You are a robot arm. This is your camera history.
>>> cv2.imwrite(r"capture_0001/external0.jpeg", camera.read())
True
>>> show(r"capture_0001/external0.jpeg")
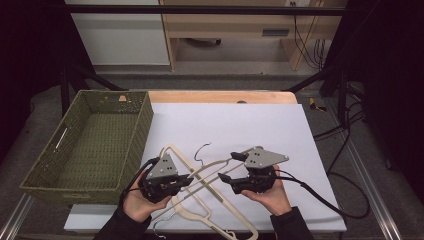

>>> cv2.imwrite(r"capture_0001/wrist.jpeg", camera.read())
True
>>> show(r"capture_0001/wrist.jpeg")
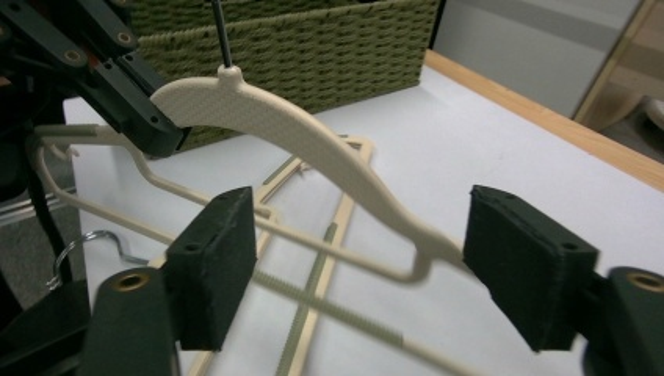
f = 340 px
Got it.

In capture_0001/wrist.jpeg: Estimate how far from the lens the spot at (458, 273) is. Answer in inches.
10.4

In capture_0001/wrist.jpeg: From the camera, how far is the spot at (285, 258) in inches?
10.6

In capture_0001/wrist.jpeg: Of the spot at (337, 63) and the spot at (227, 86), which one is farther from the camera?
spot at (337, 63)

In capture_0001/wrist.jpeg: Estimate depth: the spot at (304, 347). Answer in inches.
8.4

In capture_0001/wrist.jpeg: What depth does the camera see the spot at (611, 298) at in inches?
2.6

